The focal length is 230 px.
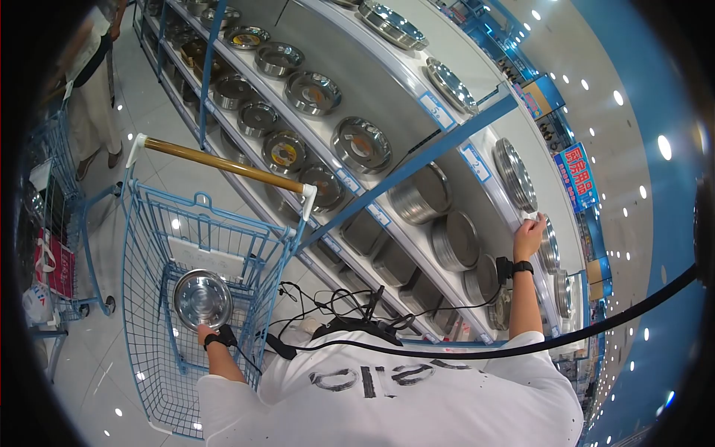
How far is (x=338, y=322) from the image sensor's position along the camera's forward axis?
482mm

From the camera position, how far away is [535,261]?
54.8cm

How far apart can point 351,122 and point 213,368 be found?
80.3cm

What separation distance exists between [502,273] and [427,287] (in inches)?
26.98

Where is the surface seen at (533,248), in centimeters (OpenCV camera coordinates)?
(43.4, 5.0, 46.7)

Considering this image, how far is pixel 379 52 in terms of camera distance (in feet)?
1.34

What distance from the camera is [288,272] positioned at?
1.36m

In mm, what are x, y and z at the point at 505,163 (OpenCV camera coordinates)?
(352, -164, 475)

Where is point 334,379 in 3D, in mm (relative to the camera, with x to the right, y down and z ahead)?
(-38, 192, 246)

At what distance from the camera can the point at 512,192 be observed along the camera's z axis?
49.7cm

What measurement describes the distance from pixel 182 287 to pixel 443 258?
92.2 cm

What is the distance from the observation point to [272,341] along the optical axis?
532 mm

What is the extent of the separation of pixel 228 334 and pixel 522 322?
0.72 metres

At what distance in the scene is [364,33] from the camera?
0.39 meters

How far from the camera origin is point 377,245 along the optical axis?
1115mm

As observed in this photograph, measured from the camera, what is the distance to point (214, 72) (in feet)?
2.57

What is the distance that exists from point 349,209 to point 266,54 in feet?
2.25

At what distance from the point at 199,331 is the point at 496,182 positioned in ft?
2.95
